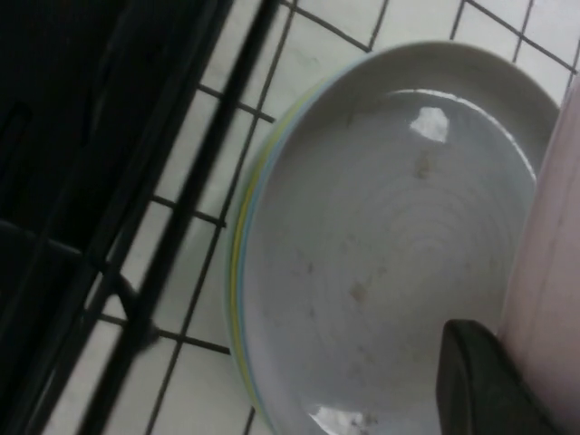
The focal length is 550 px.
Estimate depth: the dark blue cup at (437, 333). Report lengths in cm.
Not in view.
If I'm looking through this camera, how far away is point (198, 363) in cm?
25.2 centimetres.
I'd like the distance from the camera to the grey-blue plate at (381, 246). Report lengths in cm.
24.9 centimetres.
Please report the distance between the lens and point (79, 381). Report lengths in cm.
23.2 centimetres.
